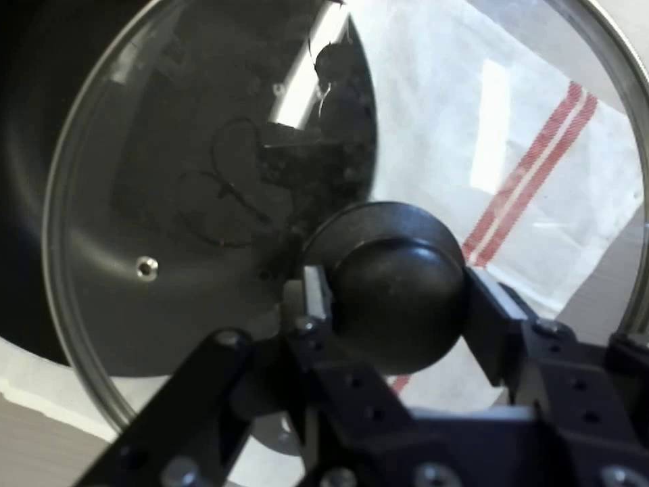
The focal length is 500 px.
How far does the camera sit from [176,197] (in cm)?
19.1

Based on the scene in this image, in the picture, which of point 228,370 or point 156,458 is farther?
point 228,370

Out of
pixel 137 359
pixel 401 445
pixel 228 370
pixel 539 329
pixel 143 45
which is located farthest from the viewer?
pixel 137 359

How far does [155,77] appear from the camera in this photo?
18.1cm

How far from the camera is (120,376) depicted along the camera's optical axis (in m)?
0.200

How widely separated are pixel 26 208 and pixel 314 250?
26.8 cm

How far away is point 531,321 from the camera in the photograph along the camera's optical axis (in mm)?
132

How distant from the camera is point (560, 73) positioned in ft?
1.111

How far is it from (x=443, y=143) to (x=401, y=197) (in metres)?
0.046

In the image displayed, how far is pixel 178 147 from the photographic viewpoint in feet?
0.614

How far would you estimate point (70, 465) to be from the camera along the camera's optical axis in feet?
1.303

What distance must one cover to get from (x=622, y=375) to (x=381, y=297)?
0.061 meters

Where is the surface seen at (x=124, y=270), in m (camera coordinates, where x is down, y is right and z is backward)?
(0.011, -0.080, -0.195)

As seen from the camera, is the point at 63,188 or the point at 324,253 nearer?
the point at 324,253

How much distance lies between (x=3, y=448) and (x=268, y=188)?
14.36 inches

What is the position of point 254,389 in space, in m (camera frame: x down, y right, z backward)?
(0.034, -0.016, -0.113)

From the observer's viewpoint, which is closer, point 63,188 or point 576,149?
point 63,188

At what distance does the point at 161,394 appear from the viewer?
97mm

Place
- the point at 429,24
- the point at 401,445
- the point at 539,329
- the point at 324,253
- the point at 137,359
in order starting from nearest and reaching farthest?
1. the point at 401,445
2. the point at 539,329
3. the point at 324,253
4. the point at 137,359
5. the point at 429,24

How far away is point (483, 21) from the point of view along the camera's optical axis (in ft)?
1.080

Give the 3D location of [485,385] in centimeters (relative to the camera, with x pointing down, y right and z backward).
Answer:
(11.1, 12.6, -39.4)

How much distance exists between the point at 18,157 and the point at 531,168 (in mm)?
350

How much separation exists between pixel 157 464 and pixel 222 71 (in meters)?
0.142
